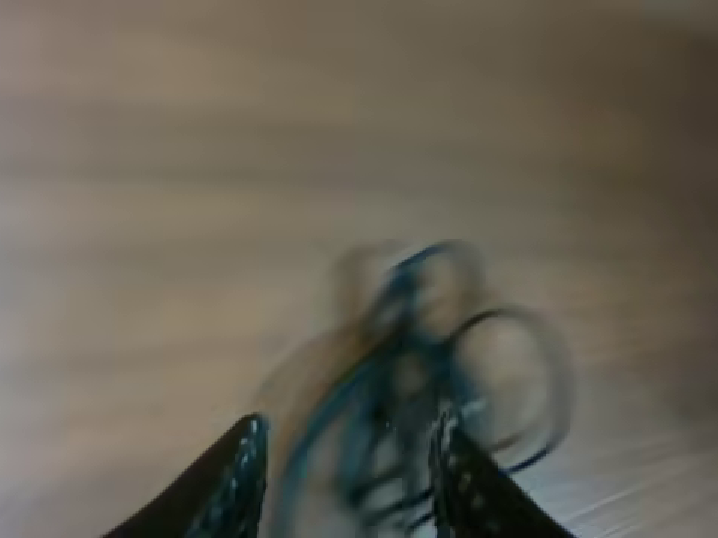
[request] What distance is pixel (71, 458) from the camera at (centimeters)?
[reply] 24.1 centimeters
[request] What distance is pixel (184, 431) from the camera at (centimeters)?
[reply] 26.8 centimeters
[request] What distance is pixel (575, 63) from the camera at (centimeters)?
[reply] 48.9 centimeters
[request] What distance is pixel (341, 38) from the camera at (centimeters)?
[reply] 35.6 centimeters
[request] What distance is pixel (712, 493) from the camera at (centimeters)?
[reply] 50.0 centimeters
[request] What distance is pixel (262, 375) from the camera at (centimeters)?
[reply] 29.4 centimeters
